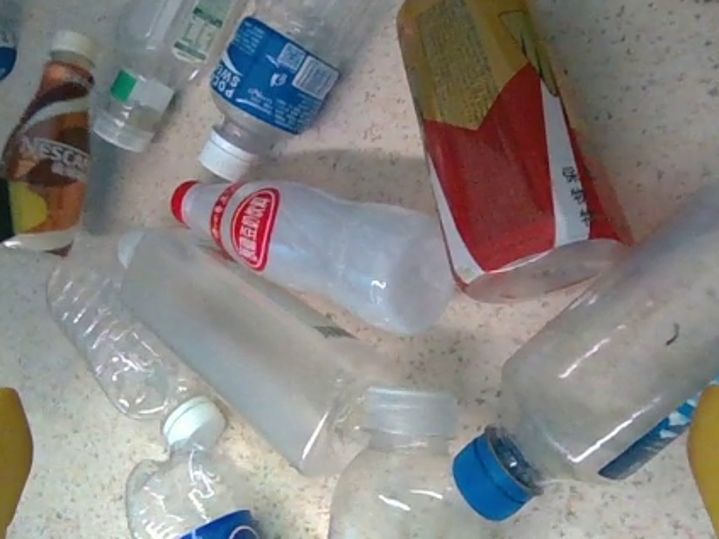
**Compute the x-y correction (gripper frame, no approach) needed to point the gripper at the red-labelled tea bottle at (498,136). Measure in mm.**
Move 57 millimeters to the right and 29 millimeters down.

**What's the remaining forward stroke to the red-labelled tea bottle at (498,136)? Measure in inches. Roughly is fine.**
7 inches from the fingertips.

